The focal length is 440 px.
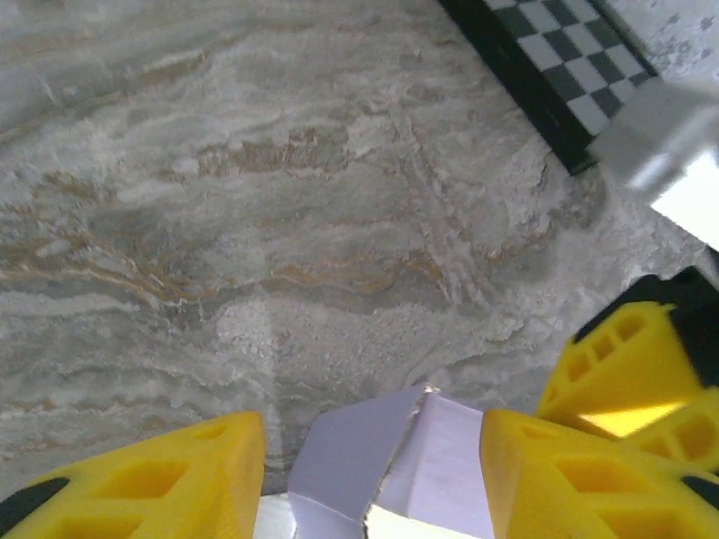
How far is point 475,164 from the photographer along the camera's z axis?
396mm

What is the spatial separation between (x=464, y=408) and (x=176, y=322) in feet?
0.599

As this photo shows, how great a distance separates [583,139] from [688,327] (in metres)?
0.324

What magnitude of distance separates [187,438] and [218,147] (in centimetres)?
27.2

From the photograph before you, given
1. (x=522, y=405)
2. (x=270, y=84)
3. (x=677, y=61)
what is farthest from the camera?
(x=677, y=61)

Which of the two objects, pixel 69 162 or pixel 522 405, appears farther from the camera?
pixel 522 405

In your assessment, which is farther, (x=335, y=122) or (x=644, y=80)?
(x=644, y=80)

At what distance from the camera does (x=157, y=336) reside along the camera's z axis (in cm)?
25.1

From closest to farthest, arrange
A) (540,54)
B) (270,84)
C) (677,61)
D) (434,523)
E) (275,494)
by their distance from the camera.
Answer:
(434,523)
(275,494)
(270,84)
(540,54)
(677,61)

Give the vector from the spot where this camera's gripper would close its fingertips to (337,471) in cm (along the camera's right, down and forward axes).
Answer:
(-1.2, 4.4, 8.0)

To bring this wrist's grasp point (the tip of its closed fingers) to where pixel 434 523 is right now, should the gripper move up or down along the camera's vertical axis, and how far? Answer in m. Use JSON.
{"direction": "down", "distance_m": 0.040}

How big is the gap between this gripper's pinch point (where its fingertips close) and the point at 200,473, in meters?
0.038

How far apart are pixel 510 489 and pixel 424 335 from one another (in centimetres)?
23.7

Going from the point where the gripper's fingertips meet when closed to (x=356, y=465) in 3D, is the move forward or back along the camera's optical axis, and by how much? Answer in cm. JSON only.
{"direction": "forward", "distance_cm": 6.8}

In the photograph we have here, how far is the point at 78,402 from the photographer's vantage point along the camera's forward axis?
0.226m

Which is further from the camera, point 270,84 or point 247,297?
point 270,84

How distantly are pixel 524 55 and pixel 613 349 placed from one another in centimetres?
36.3

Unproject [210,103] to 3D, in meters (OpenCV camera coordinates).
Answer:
(-0.114, -0.122, 0.323)

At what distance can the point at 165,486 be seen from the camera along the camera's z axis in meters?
0.072

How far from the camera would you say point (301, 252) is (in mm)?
303

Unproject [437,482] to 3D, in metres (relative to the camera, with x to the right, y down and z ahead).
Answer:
(0.022, 0.065, 0.134)

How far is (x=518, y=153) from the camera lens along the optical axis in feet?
1.386

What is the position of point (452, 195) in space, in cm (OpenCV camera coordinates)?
(7.3, -6.3, 37.2)

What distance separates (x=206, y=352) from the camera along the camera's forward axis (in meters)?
0.257

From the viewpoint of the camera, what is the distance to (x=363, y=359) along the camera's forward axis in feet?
0.948

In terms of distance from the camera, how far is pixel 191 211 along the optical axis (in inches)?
11.27

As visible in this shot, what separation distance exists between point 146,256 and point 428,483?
0.214m
